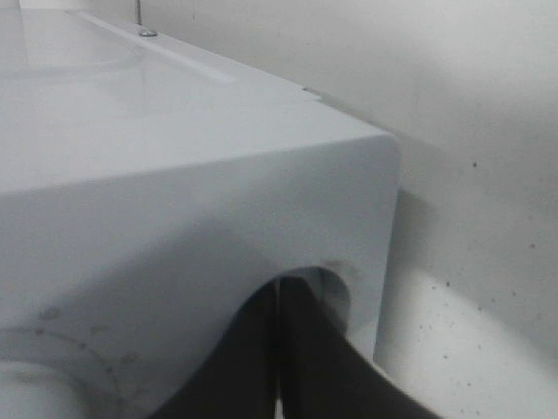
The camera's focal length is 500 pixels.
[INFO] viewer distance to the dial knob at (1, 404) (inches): 3.1
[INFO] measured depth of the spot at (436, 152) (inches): 5.2
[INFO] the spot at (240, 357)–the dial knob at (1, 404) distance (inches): 1.5
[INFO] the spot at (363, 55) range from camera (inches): 6.0
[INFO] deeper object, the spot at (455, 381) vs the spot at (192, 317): spot at (455, 381)
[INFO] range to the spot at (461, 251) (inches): 5.1
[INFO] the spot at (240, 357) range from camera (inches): 3.3
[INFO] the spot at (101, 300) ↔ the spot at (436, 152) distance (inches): 3.5
